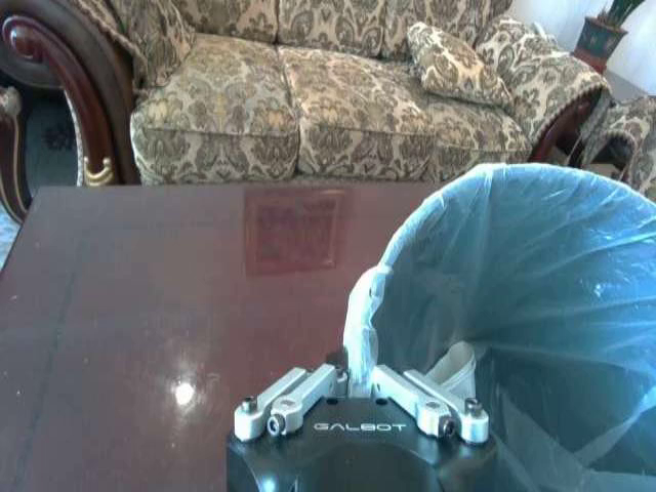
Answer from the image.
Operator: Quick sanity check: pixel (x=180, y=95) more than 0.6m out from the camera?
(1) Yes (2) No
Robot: 1
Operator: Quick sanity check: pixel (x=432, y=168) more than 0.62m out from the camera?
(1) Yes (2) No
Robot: 1
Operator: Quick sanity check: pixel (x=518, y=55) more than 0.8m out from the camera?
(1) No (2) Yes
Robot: 2
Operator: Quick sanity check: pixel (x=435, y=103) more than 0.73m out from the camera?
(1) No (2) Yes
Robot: 2
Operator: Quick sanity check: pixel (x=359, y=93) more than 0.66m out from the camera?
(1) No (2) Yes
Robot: 2
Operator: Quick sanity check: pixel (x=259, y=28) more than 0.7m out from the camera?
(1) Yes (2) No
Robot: 1
